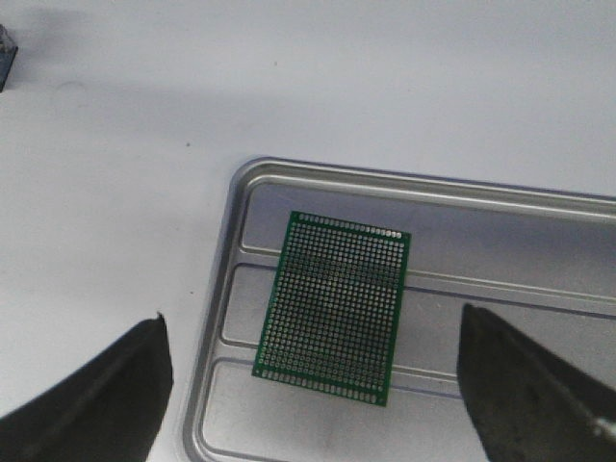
> how far is the green perforated circuit board at <330, 326> off the gripper centerline, left or right in cm? Answer in JSON. Count left as positive.
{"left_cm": -0.8}
> Along the approach vector, what's the offset from the TCP to the green perforated circuit board at <330, 326> in cm? Answer in JSON.
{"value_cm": 9.0}
> How far ahead along the tool axis is the grey metal tray at <526, 254> from the TCP in cm? Answer in JSON.
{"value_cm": 11.1}
> Please report the left/right offset of the grey metal tray at <526, 254> from the gripper. (in cm) Answer in JSON. Use signs: + is left.
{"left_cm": -10.2}
